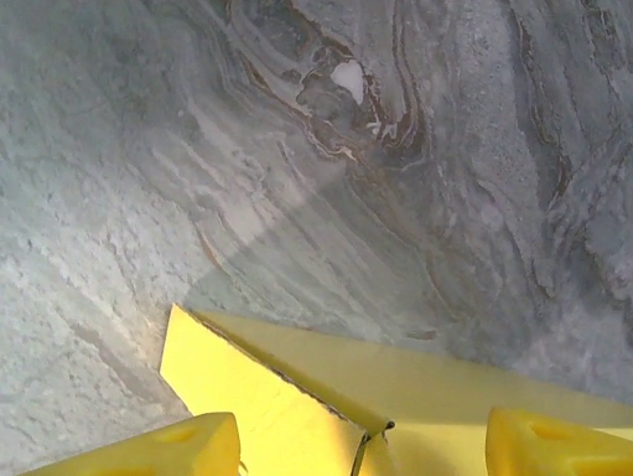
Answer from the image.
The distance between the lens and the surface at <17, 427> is 0.18 m.
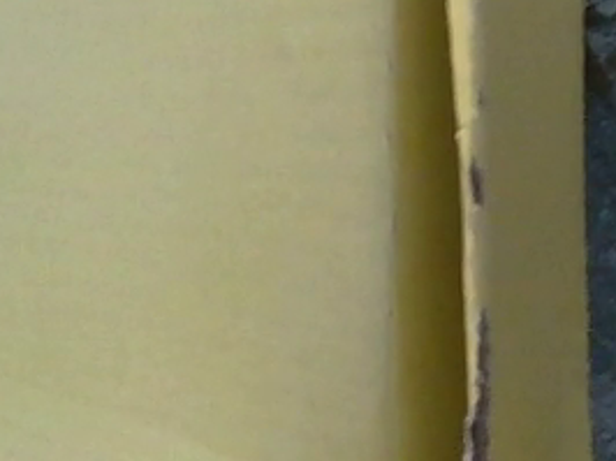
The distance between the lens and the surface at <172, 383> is 0.12 m.
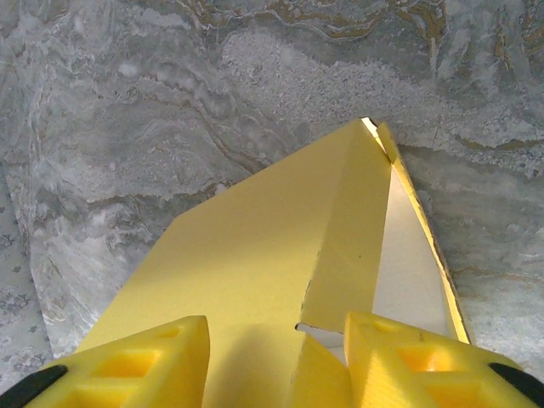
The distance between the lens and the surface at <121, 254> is 0.42 m.
